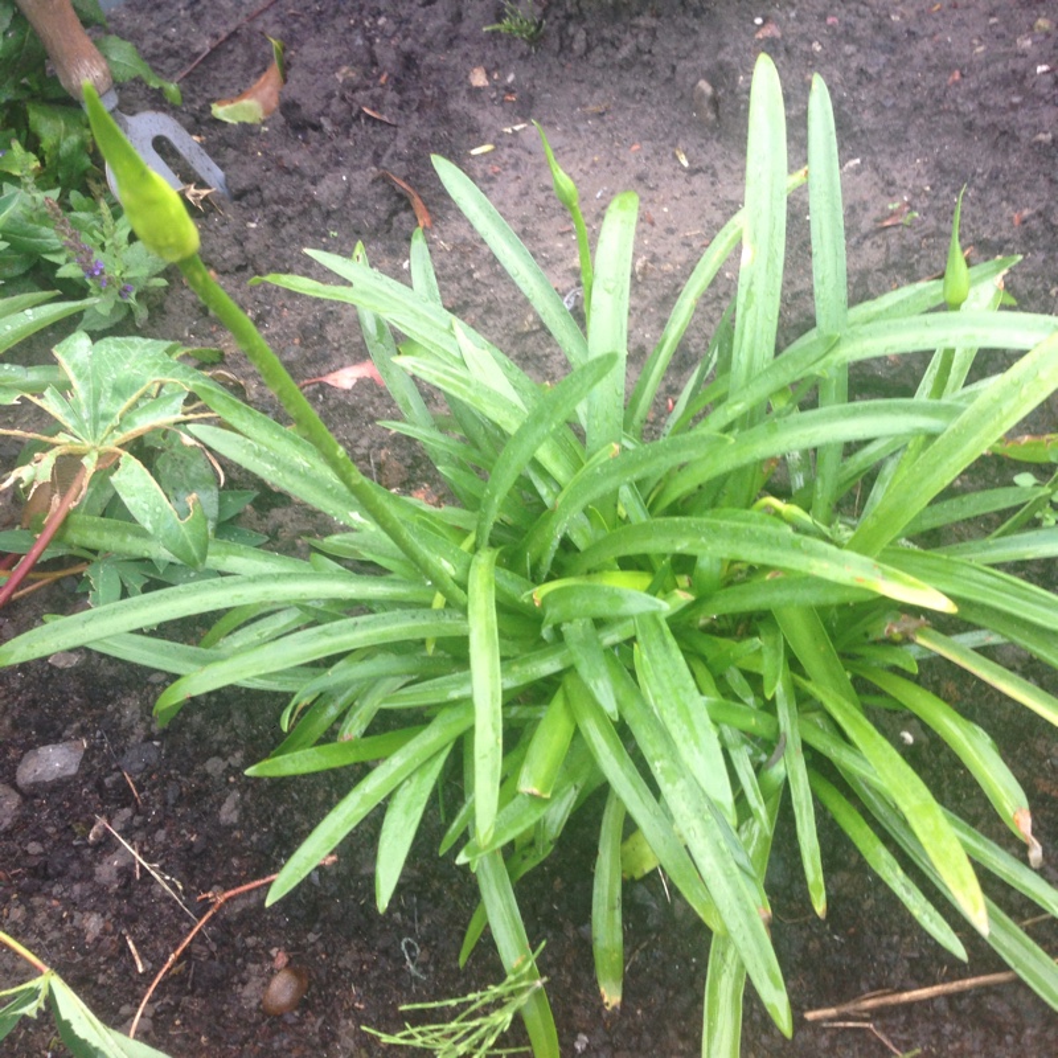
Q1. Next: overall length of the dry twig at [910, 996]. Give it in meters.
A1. 0.143

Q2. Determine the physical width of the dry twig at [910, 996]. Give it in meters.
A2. 0.007

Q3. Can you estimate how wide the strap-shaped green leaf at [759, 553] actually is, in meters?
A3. 0.026

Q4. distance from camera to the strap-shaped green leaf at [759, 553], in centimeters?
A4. 61.6

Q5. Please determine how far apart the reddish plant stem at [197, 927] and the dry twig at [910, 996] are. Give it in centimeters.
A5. 48.6

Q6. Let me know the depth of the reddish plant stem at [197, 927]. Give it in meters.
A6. 0.803

